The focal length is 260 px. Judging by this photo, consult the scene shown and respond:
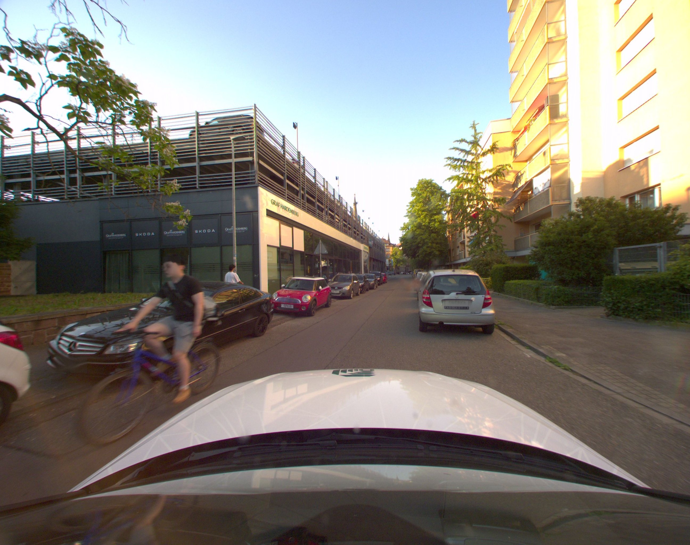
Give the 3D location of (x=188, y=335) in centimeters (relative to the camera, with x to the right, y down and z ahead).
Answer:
(-226, 90, 362)

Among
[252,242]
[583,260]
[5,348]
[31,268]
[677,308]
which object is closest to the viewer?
[5,348]

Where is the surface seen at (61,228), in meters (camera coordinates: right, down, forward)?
(-16.12, -2.32, 14.44)

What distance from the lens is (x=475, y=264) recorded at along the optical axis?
1897 centimetres

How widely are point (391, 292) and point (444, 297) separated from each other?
45.8 feet

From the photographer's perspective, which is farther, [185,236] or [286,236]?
[286,236]

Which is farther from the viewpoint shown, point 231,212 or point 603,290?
point 231,212

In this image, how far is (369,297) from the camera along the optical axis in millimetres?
16488

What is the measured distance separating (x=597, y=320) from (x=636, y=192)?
12.4 m

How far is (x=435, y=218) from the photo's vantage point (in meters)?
40.5

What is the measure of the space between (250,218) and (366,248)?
29539 mm

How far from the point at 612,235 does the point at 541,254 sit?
235cm

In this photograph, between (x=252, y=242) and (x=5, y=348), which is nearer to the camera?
(x=5, y=348)

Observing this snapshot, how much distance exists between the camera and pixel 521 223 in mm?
23555

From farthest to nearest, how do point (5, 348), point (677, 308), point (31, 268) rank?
1. point (31, 268)
2. point (677, 308)
3. point (5, 348)

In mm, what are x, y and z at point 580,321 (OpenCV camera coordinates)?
(6234, 1343, 6973)

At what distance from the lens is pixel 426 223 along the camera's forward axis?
40.8m

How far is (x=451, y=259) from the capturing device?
50.5 m

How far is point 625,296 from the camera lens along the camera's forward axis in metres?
6.87

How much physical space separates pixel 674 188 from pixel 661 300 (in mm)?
10152

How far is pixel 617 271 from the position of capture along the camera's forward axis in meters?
8.55

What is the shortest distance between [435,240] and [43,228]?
137 ft

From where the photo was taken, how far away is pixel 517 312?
874 centimetres
